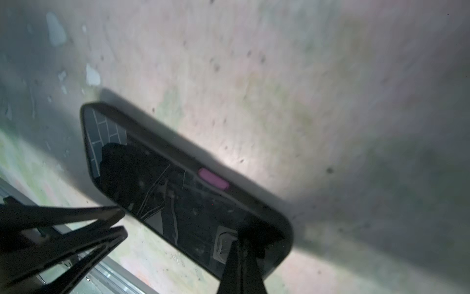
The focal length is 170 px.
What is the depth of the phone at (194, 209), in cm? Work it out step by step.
True size ≈ 15.5 cm
Edges: (83, 134), (278, 265)
Size in pixels = √((278 − 83)² + (265 − 134)²) = 235 px
Depth = focal length × true size ÷ size in pixels = 170 × 15.5 ÷ 235 = 11.2 cm
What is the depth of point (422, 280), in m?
0.073
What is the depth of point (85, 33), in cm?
9.8
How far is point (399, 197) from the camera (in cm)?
6.5
